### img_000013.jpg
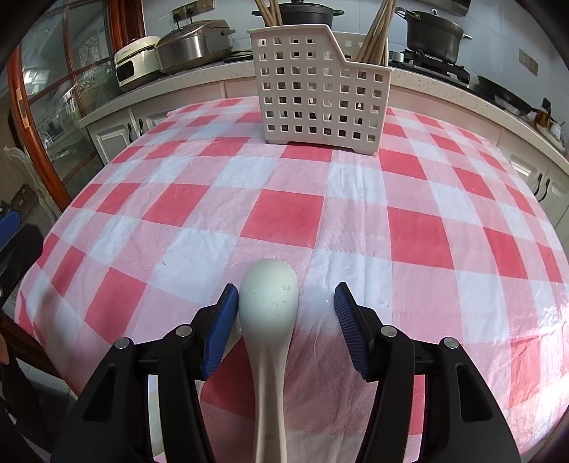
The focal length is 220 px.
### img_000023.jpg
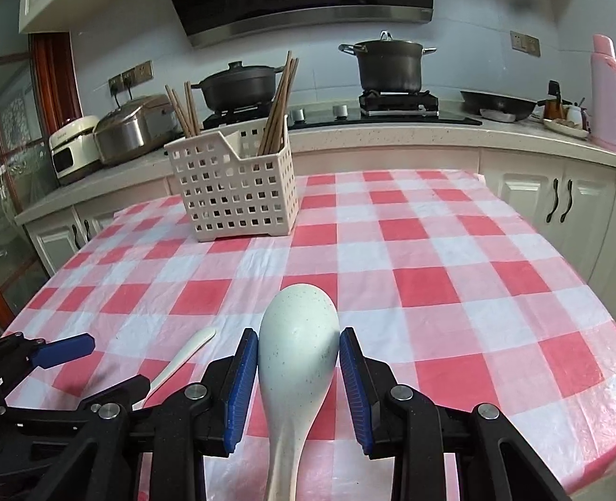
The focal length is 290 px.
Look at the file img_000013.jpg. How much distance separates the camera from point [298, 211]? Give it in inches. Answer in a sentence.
Seen from the camera, point [298, 211] lies at a depth of 6.9 inches.

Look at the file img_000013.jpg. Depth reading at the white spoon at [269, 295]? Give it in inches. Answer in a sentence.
The camera is separated from the white spoon at [269, 295] by 4.5 inches.

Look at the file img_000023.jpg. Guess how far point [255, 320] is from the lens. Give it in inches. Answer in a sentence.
Point [255, 320] sits 9.8 inches from the camera.

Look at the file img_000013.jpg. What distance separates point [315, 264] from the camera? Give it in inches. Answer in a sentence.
Judging by eye, point [315, 264] is 5.6 inches from the camera.

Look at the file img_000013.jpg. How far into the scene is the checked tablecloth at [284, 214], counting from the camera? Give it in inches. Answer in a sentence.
The distance from the camera to the checked tablecloth at [284, 214] comes out to 6.9 inches.

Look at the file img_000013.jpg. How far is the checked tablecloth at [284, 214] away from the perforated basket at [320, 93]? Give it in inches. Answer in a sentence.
The straight-line distance between the checked tablecloth at [284, 214] and the perforated basket at [320, 93] is 5.4 inches.

